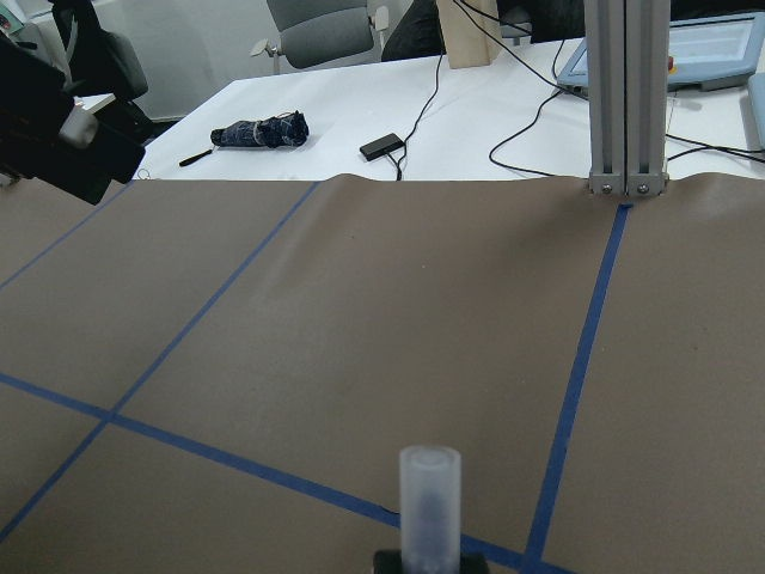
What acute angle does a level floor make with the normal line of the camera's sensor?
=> about 39°
